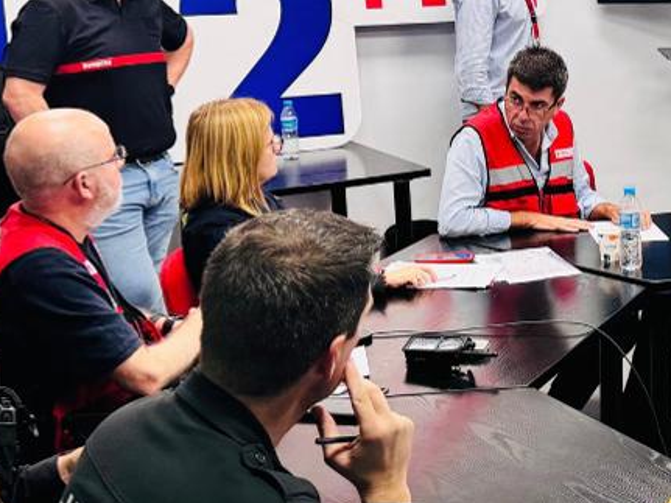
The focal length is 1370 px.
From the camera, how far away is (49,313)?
2831 mm

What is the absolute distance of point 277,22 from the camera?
5.77m

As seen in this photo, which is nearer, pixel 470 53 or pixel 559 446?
pixel 559 446

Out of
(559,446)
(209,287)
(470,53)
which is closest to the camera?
(209,287)

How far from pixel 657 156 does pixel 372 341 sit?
373 cm

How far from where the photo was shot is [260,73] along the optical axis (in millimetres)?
5771

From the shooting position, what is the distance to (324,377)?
1.80m

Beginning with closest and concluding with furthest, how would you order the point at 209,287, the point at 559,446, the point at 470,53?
the point at 209,287
the point at 559,446
the point at 470,53

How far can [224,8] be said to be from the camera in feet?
18.6

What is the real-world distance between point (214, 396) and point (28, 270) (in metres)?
1.18

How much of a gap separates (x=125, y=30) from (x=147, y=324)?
1.79 meters

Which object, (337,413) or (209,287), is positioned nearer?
(209,287)

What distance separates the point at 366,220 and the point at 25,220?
315 cm

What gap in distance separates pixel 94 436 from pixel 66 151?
3.98 feet

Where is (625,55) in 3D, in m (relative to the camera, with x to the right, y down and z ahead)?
(1.41, -0.96, 6.55)

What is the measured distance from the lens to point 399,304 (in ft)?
12.0

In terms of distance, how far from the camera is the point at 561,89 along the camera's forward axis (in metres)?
4.13

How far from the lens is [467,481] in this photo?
2550 mm

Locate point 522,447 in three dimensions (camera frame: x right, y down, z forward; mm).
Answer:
(366, 384, 2682)

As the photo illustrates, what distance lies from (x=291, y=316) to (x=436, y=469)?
96cm

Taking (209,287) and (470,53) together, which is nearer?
(209,287)

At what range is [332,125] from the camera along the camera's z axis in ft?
19.5

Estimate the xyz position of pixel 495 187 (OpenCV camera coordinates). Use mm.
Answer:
(509, -202, 4333)
